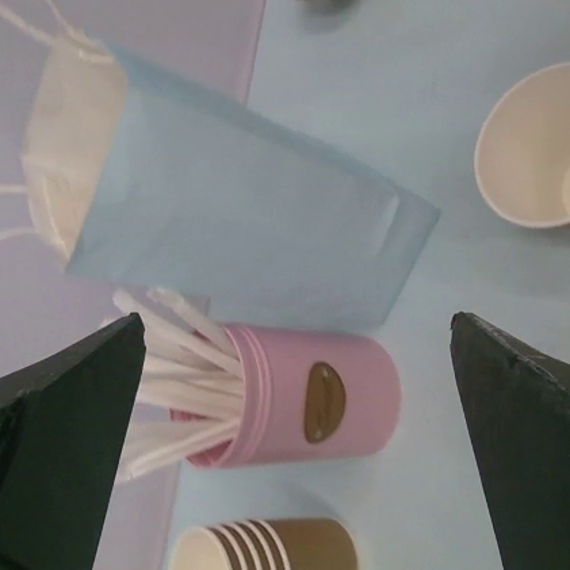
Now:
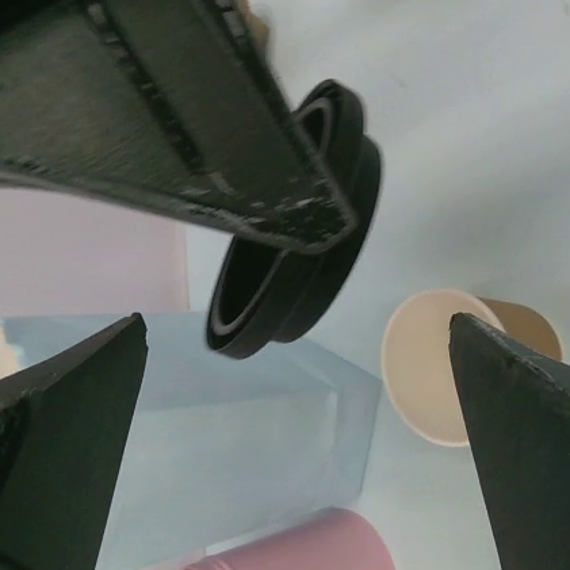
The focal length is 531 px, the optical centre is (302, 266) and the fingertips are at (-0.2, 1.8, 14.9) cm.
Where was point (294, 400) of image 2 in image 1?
[362, 184]
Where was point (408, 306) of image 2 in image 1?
[518, 89]
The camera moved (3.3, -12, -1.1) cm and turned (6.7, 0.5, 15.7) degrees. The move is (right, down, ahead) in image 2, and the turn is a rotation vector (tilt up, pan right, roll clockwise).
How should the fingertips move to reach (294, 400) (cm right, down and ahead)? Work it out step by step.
In image 1: (362, 184)
Lens distortion: small
Without the rotation = (362, 184) rotated by (-6.7, -0.5, -15.7) degrees = (341, 234)
Disparity in y = 234 - 400 = -166 px
Pixels from centre = 234 - 266 = -32 px
Depth = (focal length * move down - pixels from centre * move ahead) / disparity = (531 * (-12) - (-32) * (-1.1)) / (-166) = (-6372 - 35.2) / (-166) = -6407.2 / (-166) = 38.6 cm
Right of the camera = (x - centre x) * depth / focal length = (294 - 302) * 38.6 / 531 = -0.6 cm
Down from the camera = (y - centre y) * depth / focal length = (400 - 266) * 38.6 / 531 = 9.7 cm
Offset = (right, down, depth) - fingertips = (-0.6, 9.7, 38.6) - (-0.2, 1.8, 14.9) = (-0.4, 7.9, 23.7) cm
Between the fingers? no
